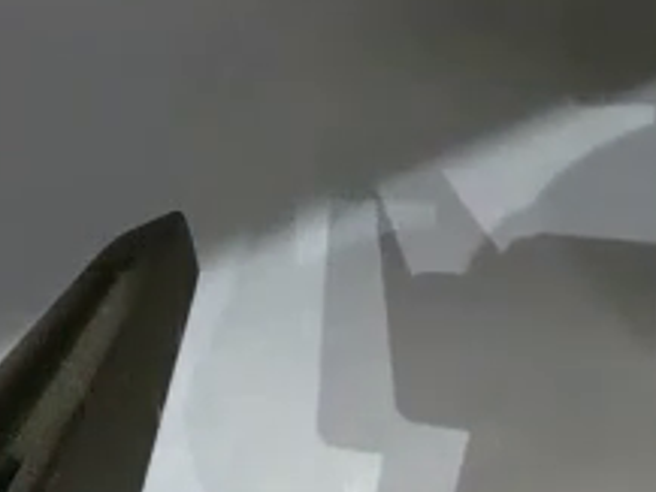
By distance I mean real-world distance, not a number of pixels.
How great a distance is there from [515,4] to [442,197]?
37mm

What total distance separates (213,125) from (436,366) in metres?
0.07

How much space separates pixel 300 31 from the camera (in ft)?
0.65

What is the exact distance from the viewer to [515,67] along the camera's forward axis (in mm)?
176

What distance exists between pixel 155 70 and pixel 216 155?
0.02m

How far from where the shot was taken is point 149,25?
0.21 metres

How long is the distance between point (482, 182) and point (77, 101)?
9.3 cm

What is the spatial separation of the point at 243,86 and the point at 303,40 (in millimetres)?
15

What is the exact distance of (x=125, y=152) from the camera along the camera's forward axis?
21.4 centimetres

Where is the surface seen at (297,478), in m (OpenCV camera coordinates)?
(-0.005, 0.042, 0.183)

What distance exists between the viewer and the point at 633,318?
0.16 meters

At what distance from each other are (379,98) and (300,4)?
2.6cm

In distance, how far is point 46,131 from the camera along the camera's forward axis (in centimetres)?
22.4

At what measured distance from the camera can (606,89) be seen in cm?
16.7

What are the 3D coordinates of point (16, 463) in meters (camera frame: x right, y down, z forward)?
(-0.027, 0.019, 0.094)

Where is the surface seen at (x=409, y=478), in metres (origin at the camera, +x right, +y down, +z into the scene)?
(0.015, 0.041, 0.172)

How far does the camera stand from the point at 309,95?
7.66 inches

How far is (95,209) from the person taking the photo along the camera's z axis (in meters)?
0.21
